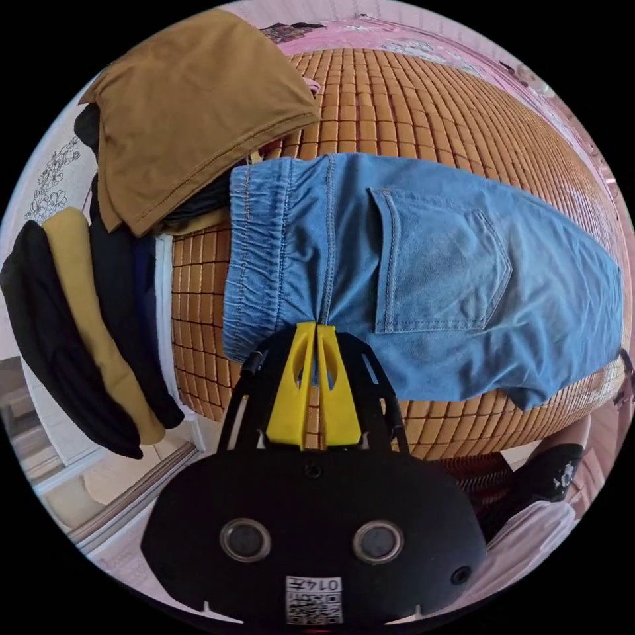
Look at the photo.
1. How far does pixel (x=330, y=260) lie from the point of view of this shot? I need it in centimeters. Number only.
13.8
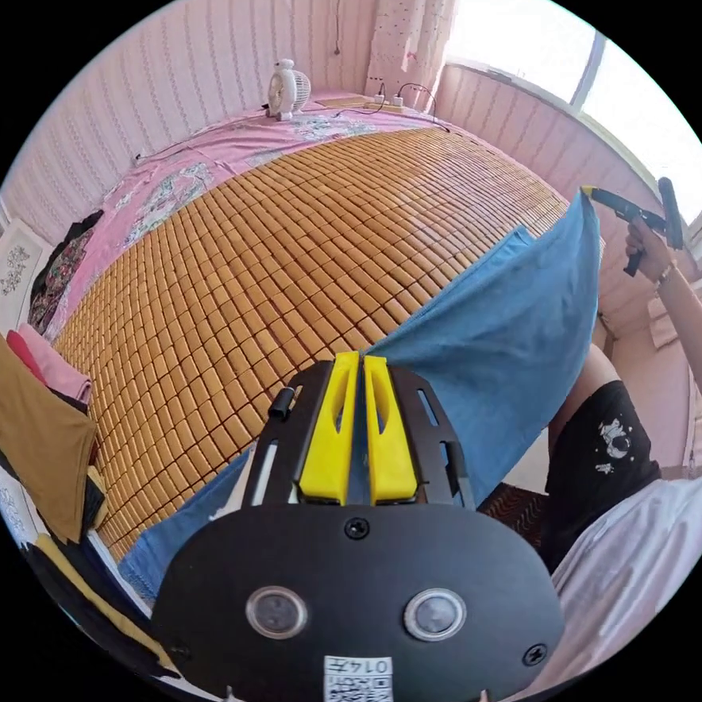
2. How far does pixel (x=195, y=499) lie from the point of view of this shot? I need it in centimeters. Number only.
18.7
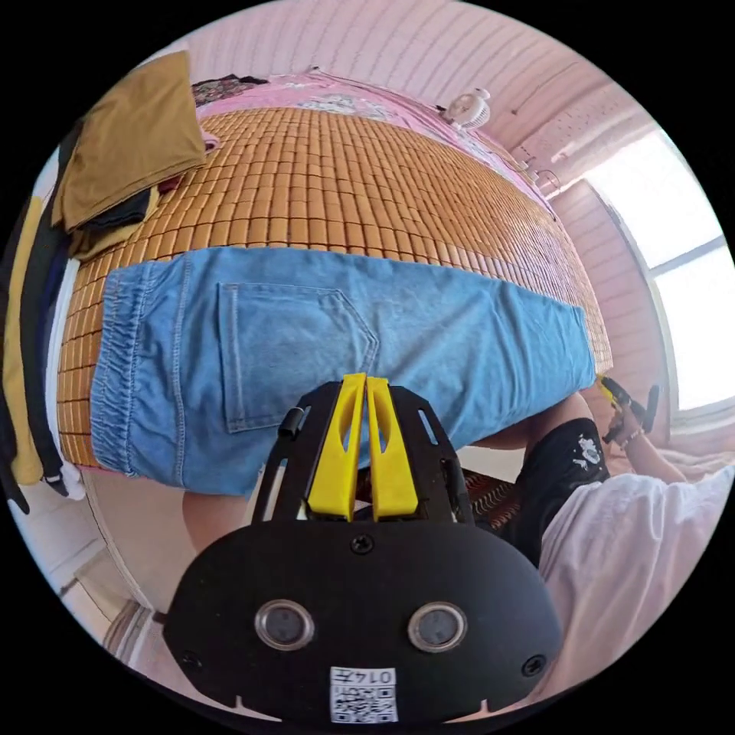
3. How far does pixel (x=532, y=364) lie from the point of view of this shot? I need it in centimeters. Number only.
28.3
